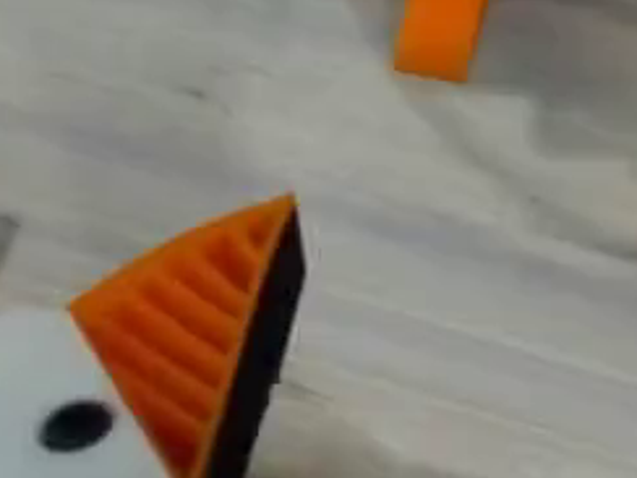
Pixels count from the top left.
- How far is the point at 385,6 from where the picture was taken? Round it.
- Close to 33 cm.
- Which one's further back, the point at 377,440 or the point at 635,87?
- Probably the point at 377,440.
- What's the spatial distance between the point at 635,87 and the point at 377,440? Round it.
- Approximately 20 cm.
- If you stretched a string from the point at 40,246 straight to the point at 385,6, how long would it be? Round it.
- Somewhere around 18 cm.
- The point at 191,19 vs the point at 9,280: is the first one farther from the camera? Answer yes or no.
- No
- the depth at the point at 565,333? Round it.
- Its depth is about 38 cm.
- In this picture, how far from the camera is the point at 40,246? Round it.
- Maybe 42 cm.
- Please compute the straight-line distance between the point at 191,19 and the point at 565,333. Round it.
- Straight line: 19 cm.
